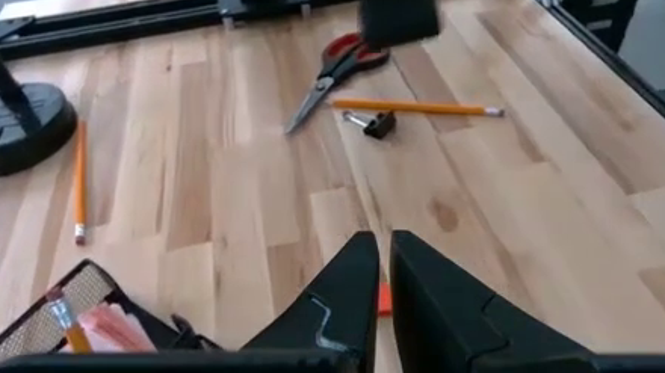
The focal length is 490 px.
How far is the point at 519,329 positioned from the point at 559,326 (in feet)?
1.072

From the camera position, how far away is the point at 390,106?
522 mm

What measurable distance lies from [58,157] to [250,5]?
1.048 feet

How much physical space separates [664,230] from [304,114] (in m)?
0.350

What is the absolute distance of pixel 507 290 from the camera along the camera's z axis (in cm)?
37.0

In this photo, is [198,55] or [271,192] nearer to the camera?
[271,192]

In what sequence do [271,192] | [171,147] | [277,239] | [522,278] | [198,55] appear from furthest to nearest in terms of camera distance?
[198,55] > [171,147] > [271,192] > [277,239] > [522,278]

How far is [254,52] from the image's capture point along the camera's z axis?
629 mm

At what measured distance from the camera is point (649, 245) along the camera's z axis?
0.383m

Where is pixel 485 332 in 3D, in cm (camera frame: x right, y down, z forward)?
(2.0, 1.9, 6.2)

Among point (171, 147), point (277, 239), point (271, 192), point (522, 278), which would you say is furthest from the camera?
point (171, 147)

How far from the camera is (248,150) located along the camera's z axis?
50.3cm

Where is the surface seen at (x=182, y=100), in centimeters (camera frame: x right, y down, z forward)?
(-17.4, -10.0, 57.1)

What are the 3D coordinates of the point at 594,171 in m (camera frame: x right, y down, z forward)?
(0.241, -0.014, 0.440)

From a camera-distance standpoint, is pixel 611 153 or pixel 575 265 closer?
pixel 575 265

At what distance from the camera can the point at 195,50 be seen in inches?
25.39

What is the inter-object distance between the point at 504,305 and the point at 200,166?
1.480 ft

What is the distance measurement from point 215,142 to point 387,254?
0.231 metres

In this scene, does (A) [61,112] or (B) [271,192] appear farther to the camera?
(A) [61,112]

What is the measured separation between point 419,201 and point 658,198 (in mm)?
205

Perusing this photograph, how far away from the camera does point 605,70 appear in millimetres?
539

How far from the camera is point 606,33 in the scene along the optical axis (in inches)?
31.22

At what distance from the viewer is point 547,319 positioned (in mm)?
352
